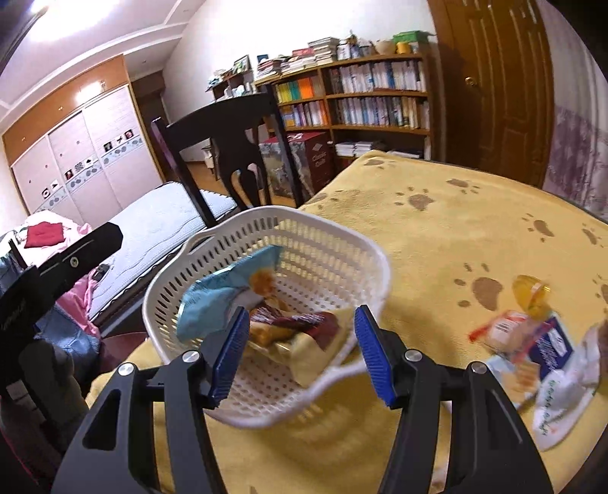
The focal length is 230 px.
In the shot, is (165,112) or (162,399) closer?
(162,399)

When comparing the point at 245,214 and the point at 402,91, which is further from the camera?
the point at 402,91

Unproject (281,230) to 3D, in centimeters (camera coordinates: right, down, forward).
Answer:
(-2.1, -2.0, 23.6)

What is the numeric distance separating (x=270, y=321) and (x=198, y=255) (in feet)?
0.321

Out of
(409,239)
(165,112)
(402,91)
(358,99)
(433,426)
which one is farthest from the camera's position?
(165,112)

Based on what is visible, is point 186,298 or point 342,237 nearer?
point 186,298

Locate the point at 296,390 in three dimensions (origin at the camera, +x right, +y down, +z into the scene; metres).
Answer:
(-0.005, 0.108, 0.157)

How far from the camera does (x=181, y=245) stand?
1.093 metres

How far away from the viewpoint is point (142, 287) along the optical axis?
0.987 m

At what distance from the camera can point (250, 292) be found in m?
0.180

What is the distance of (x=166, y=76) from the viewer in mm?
3341

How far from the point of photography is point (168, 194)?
1815mm

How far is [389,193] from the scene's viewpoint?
1.114 feet

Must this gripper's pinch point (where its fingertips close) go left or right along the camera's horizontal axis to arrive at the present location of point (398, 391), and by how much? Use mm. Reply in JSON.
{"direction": "right", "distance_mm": 31}

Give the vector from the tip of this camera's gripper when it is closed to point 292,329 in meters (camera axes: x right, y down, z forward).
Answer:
(-0.008, 0.017, 0.025)

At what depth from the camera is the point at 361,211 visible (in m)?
0.319

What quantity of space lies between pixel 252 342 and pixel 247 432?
0.261 ft

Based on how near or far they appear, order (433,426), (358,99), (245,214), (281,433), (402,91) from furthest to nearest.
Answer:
1. (358,99)
2. (402,91)
3. (245,214)
4. (281,433)
5. (433,426)

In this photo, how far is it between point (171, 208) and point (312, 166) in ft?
3.672

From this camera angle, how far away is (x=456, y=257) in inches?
8.93

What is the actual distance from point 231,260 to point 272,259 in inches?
2.57

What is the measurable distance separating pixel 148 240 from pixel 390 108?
71.09 inches

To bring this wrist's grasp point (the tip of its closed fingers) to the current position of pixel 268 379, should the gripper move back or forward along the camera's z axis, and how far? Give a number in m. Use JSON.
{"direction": "forward", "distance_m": 0.042}

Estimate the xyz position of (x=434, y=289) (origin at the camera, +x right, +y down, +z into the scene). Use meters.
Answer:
(0.133, 0.039, 0.207)

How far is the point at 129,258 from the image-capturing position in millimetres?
1119

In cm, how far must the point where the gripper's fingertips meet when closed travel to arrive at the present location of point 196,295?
8.7

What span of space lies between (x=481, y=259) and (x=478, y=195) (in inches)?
6.27
